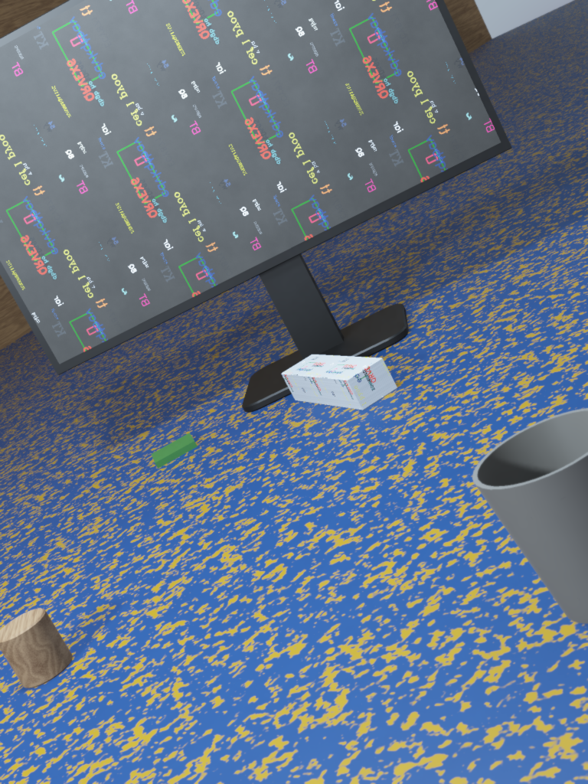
Question: From the camera's point of view, is the tile seen at column 174, row 450 more than 2m away? Yes or no?
Answer: no

Question: Distance of the cylinder seen at column 34, row 648 relative to the monitor seen at column 220, row 158? Use a full sentence.
Answer: The Euclidean distance from the monitor seen at column 220, row 158 to the cylinder seen at column 34, row 648 measures 0.71m.

Question: Is the box seen at column 340, row 380 farther from the camera than the cylinder seen at column 34, row 648, or is it the other way around? Use a full sentence.
Answer: Looking at the box seen at column 340, row 380 and the cylinder seen at column 34, row 648, the one further back is the box.

Question: Is point column 426, row 606 set back farther from the camera than point column 206, row 185? Yes or no?
Answer: no

Question: Which is nearer to the camera, would you say: point column 213, row 160 or point column 581, row 397? Use a full sentence.
Answer: Of point column 213, row 160 and point column 581, row 397, the camera is closer to point column 581, row 397.

Question: What's the 3D distance the box seen at column 340, row 380 to the tile seen at column 174, row 450? Use a full sentence.
Answer: The estimated distance from the tile seen at column 174, row 450 to the box seen at column 340, row 380 is 0.28m.

Question: Estimate depth: the monitor seen at column 220, row 158. Use a full sentence.
Answer: The distance between the lens and the monitor seen at column 220, row 158 is 1.55m.

Question: please estimate depth for point column 338, row 115
Use a full sentence.
Answer: The estimated depth of point column 338, row 115 from the camera is 1.53m.

